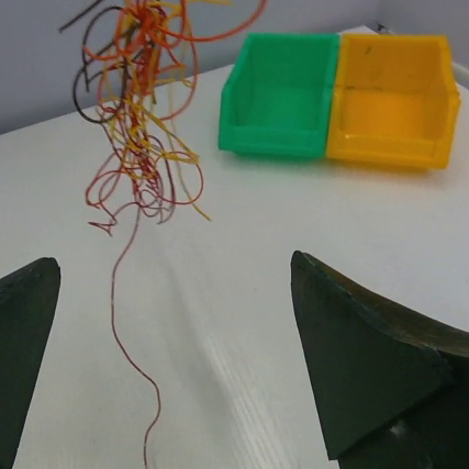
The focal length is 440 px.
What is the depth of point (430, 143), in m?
0.439
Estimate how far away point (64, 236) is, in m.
0.480
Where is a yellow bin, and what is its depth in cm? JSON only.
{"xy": [395, 105], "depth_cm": 55.2}
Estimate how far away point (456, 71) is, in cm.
61.7
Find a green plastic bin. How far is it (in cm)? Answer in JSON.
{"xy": [278, 90], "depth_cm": 60.8}
